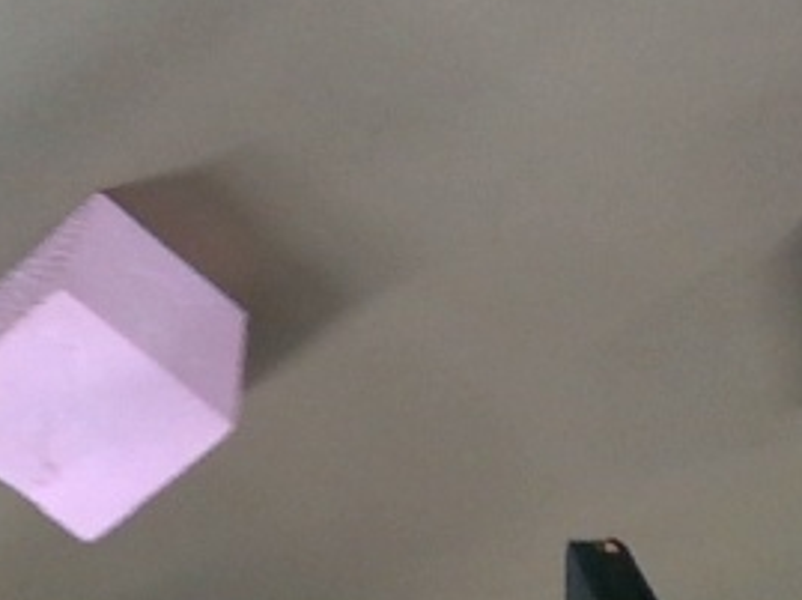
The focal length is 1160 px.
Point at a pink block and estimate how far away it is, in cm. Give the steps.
Position in the image: (93, 377)
Opposite edges: (7, 482), (186, 267)
Apparent size = √((186 − 7)² + (482 − 267)²) = 280 px
Actual size ≈ 8.0 cm
Depth = focal length × actual size / apparent size = 1160 × 8.0 / 280 = 33.1 cm
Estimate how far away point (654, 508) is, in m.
0.402
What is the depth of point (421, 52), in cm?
33.5
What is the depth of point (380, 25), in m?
0.332
